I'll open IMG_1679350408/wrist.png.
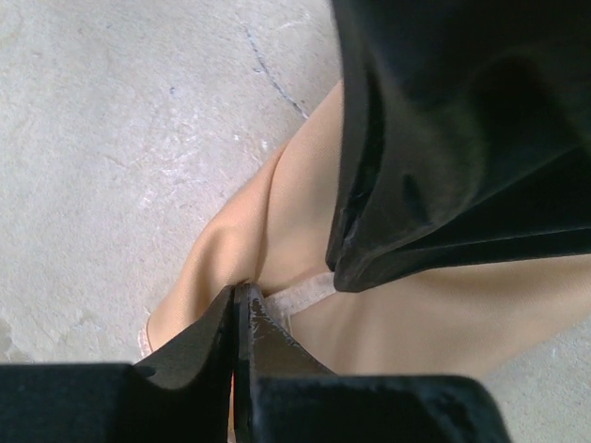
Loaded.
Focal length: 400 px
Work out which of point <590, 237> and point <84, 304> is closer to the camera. point <590, 237>
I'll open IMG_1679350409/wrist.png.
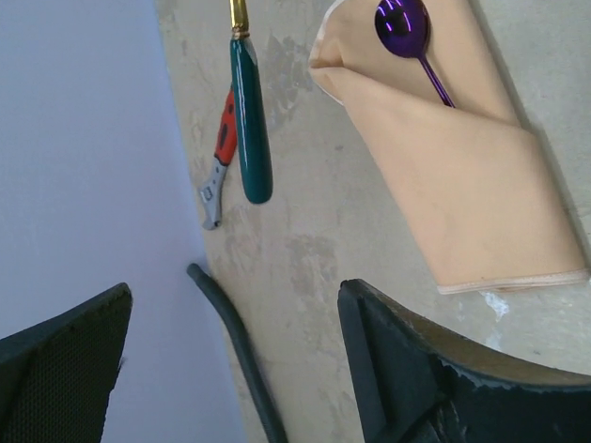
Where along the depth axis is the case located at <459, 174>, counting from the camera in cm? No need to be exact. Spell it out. twenty-nine centimetres
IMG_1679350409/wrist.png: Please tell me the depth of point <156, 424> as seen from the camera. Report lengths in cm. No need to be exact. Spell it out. sixty centimetres
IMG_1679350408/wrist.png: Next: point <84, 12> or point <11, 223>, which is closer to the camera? point <84, 12>
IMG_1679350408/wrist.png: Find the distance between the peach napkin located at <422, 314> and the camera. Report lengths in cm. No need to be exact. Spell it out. fifteen centimetres
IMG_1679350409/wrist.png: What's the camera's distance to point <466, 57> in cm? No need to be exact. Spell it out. twenty-eight centimetres
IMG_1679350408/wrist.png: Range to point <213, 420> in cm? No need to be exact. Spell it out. seven centimetres
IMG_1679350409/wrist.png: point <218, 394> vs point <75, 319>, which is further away point <218, 394>
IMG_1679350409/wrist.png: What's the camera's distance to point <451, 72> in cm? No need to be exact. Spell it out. twenty-nine centimetres
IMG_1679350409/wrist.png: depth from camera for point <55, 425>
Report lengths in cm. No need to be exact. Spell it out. nine centimetres
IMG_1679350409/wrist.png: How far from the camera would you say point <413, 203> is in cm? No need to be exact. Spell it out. thirty-two centimetres
